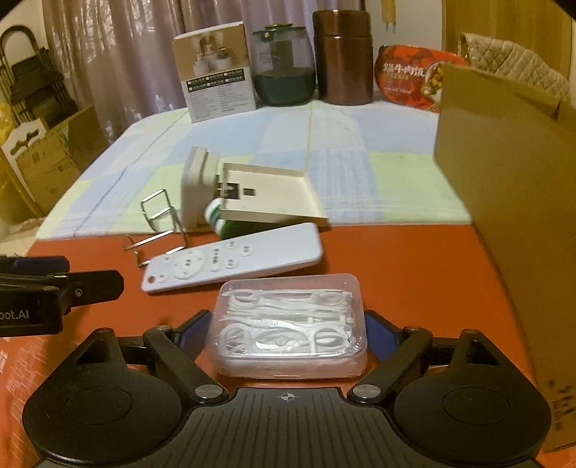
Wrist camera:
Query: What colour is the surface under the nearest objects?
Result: The surface is orange-red.
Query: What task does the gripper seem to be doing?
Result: Grasping or handling a small container
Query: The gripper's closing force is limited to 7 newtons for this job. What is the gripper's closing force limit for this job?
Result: The closing force limit is 7 newtons.
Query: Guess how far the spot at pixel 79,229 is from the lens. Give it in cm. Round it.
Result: 28 cm.
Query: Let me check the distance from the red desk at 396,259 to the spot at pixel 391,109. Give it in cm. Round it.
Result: 36 cm.
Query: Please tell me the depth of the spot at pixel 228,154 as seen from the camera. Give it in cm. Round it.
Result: 35 cm.
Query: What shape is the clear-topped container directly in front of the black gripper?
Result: It is a rectangular box shape with rounded corners.
